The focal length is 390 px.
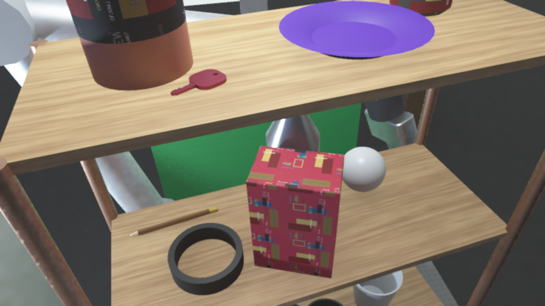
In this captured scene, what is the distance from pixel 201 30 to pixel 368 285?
0.574 meters

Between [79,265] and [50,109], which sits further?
[79,265]

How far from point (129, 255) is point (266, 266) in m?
0.181

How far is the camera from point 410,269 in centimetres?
78.5

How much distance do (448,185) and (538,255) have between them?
153.7 cm

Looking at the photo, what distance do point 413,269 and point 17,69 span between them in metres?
0.745

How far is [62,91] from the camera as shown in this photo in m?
0.321

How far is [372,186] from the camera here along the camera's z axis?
0.558 m

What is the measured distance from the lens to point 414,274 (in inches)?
30.54

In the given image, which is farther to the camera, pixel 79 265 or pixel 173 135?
pixel 79 265

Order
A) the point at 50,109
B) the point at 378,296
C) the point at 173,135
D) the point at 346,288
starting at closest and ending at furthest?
the point at 173,135 < the point at 50,109 < the point at 378,296 < the point at 346,288

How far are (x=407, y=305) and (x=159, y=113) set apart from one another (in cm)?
62.8

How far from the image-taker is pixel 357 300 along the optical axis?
0.707 m

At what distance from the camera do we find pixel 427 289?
749 millimetres

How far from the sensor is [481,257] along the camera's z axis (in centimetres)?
175.7

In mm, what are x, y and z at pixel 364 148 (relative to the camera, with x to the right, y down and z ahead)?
(133, -7, 567)

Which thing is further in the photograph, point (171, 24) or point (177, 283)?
point (177, 283)

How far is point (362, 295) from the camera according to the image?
675mm

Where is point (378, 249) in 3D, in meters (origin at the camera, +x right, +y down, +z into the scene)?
(0.136, 0.124, 0.507)

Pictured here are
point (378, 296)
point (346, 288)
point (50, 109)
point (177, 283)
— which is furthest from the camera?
point (346, 288)

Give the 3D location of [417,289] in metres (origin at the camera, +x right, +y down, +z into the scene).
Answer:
(0.277, 0.261, 0.749)

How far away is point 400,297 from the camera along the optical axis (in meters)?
0.737

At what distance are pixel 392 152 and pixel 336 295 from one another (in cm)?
29.6
